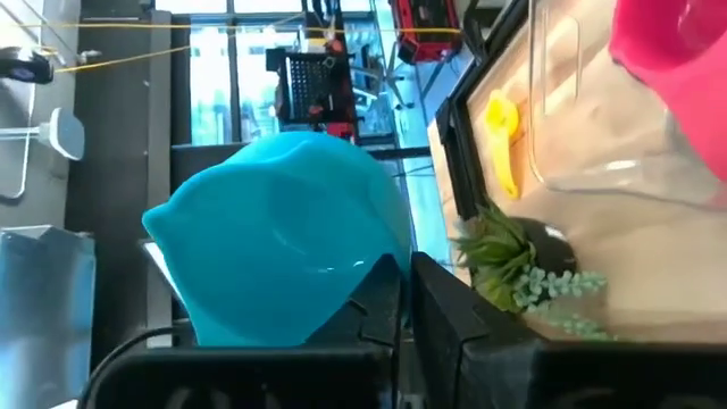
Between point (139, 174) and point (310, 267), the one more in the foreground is point (310, 267).
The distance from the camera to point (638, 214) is 0.30 metres.
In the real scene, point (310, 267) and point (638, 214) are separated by 0.30 metres, point to point.
